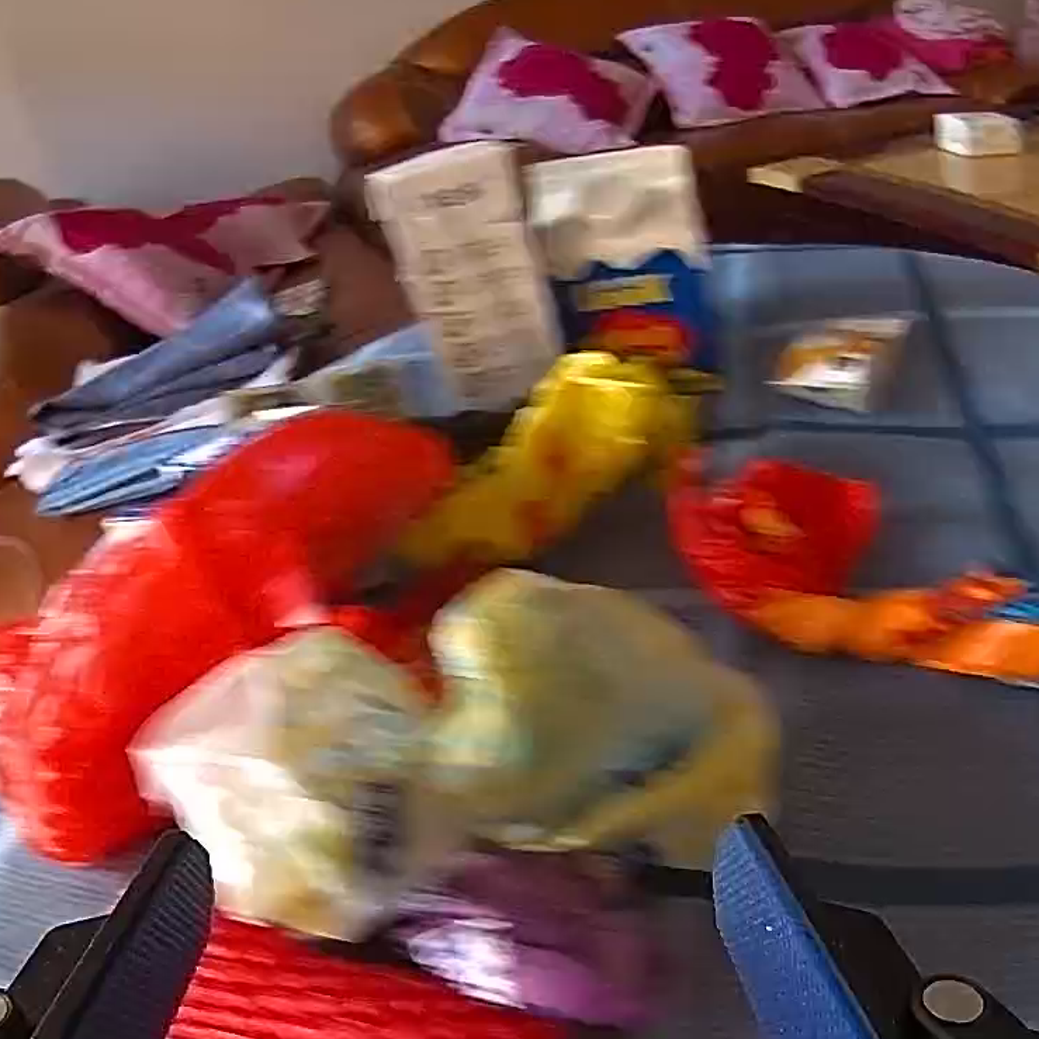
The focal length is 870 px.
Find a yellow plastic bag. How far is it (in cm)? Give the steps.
Pixel: (602, 416)
Opposite edges: (510, 429), (579, 521)
Apparent size = √((579 - 510)² + (521 - 429)²) = 115 px
True size ≈ 3.8 cm
Depth = focal length · true size / apparent size = 870 · 3.8 / 115 = 28.7 cm
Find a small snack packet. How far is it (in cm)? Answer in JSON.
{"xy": [844, 360], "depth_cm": 32.0}
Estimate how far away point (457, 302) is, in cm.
33.3
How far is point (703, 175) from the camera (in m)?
1.71
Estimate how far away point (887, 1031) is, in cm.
6.4
